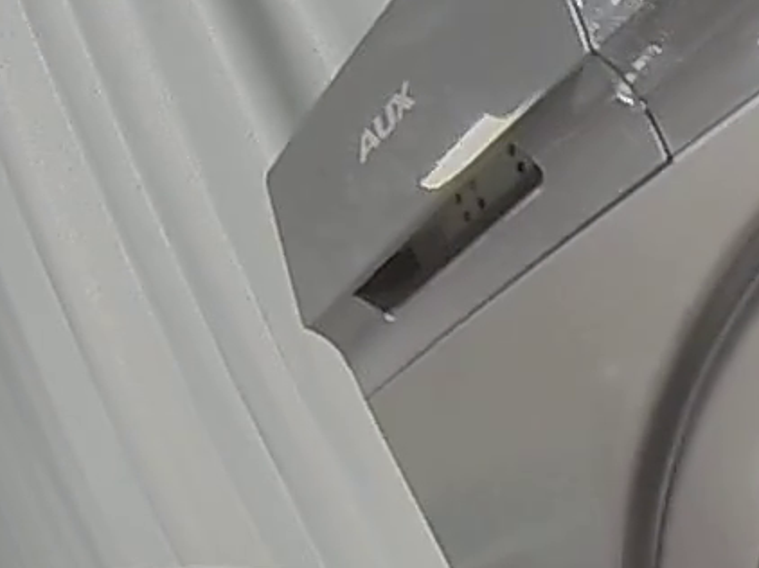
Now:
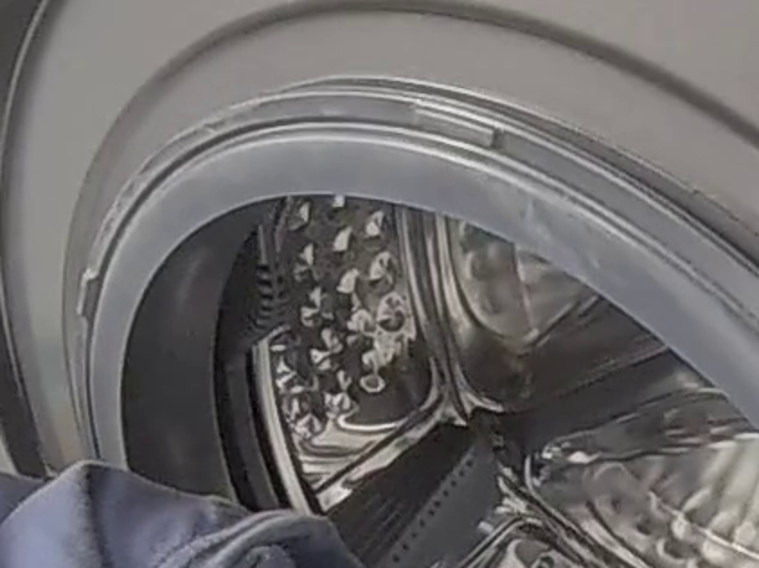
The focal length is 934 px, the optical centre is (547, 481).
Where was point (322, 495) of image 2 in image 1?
out of view
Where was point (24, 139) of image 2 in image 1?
out of view
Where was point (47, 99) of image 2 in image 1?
out of view
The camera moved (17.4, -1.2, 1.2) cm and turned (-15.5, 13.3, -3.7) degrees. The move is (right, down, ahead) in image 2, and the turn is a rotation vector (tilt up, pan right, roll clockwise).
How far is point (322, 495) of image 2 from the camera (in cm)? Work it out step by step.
Same point in image 1: out of view, so can't triangulate
Estimated depth: about 45.3 cm
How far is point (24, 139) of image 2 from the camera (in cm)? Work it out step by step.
Same point in image 1: out of view, so can't triangulate
Estimated depth: about 25.8 cm
